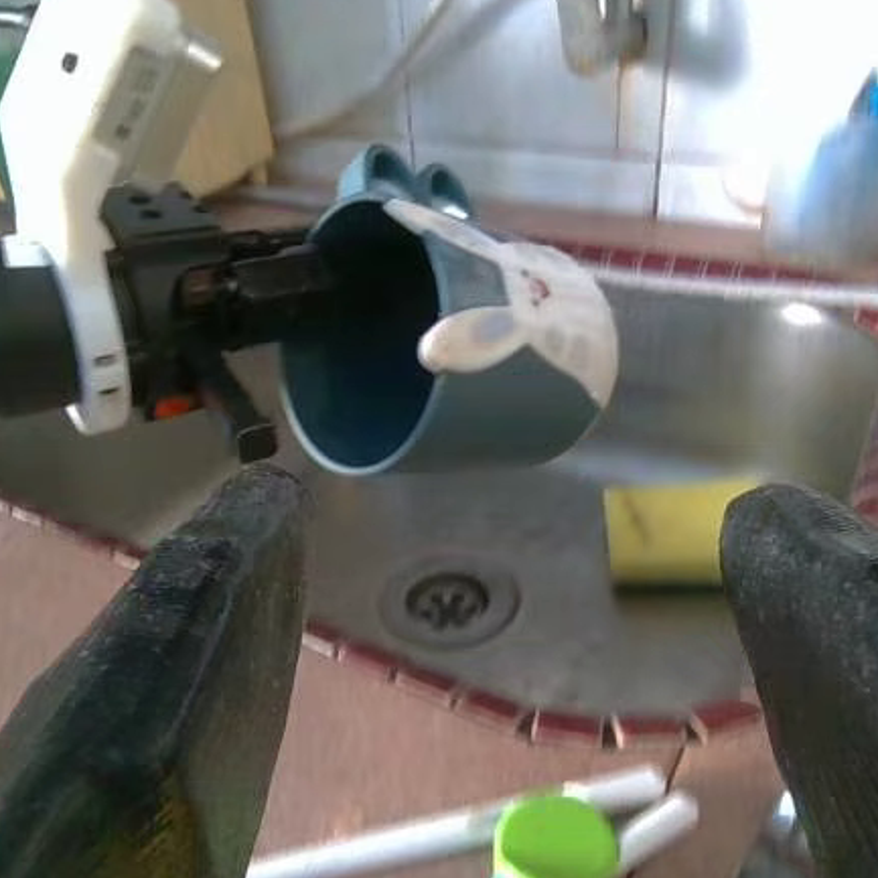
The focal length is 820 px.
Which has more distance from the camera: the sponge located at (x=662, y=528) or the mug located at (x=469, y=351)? the sponge
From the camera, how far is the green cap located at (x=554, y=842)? 17.9 centimeters
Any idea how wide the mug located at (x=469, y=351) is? 9.7 centimeters
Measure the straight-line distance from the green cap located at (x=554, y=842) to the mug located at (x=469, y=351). 12.4 centimeters
